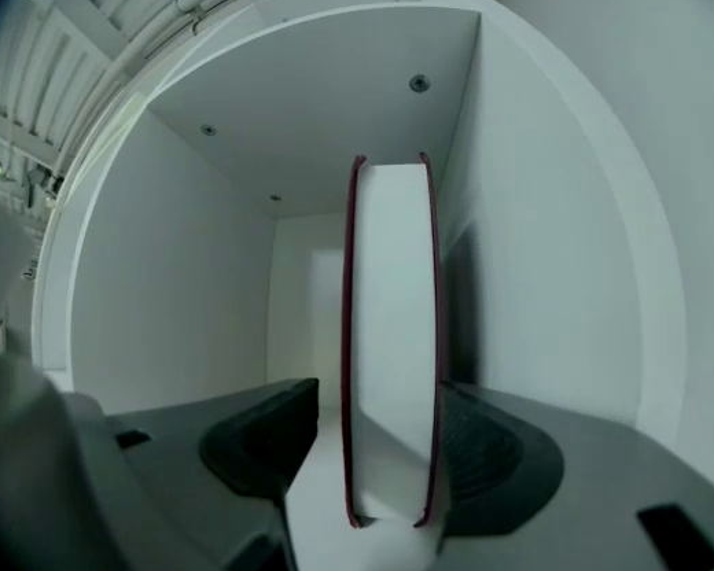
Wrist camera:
The distance from the camera to the surface at (276, 117) comes out to 14.7 cm.
Of the two, the surface at (257, 290) and the surface at (544, 201), the farther is the surface at (257, 290).
The depth of the surface at (519, 245) is 7.8 cm.
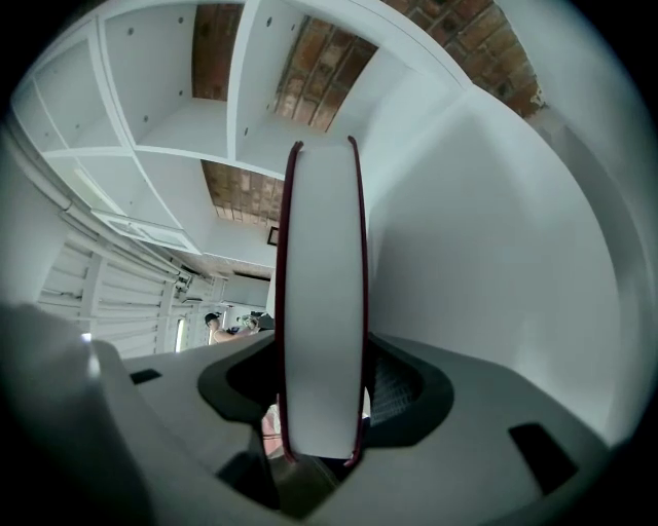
The distance from the camera to the surface at (219, 269) comes out to 255.7 cm.
Of the two, the surface at (210, 298) and the surface at (231, 294), the farther is the surface at (210, 298).
The depth of the surface at (433, 153) is 14.7 cm.
